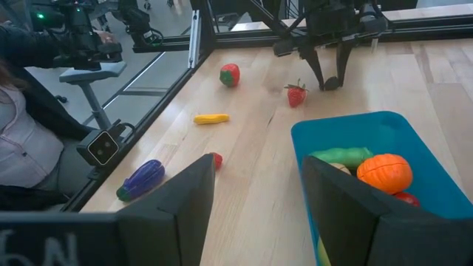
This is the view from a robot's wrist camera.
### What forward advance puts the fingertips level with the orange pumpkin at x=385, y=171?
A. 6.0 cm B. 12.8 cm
B

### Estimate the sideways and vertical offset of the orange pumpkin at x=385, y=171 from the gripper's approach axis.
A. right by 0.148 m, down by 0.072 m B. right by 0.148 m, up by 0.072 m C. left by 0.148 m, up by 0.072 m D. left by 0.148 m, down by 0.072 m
A

